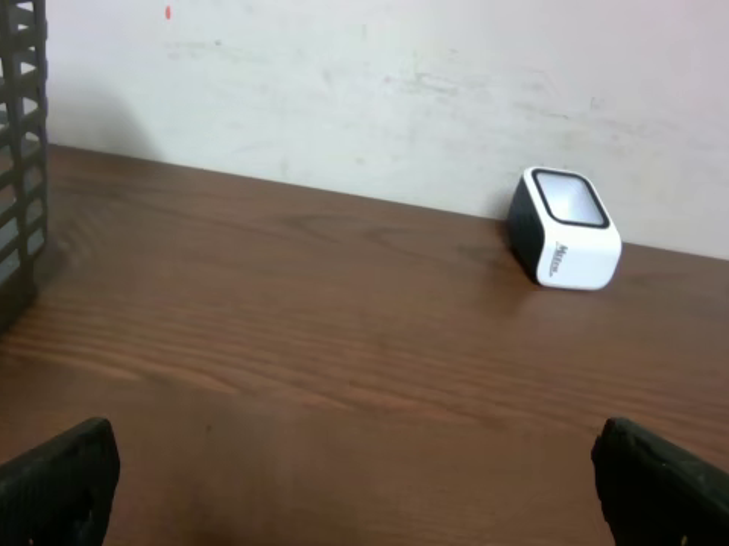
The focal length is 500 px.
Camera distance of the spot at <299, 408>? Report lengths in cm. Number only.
31.2
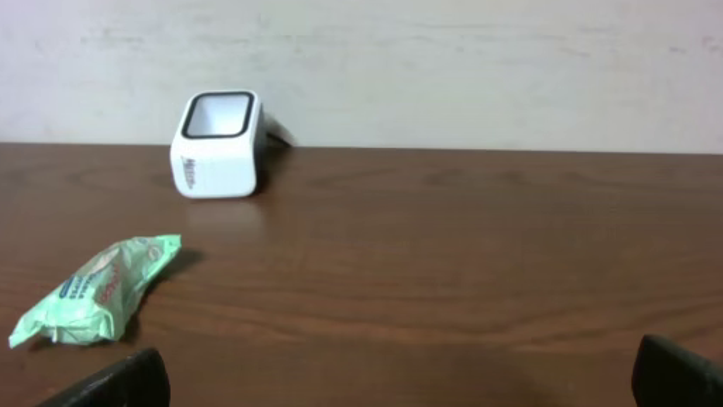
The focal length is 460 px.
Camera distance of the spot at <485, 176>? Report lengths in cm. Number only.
52.5
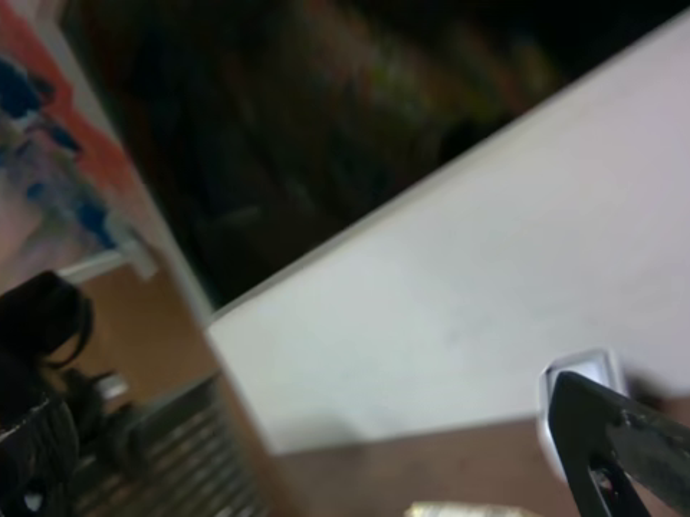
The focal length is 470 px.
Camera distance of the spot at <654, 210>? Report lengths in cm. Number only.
53.8
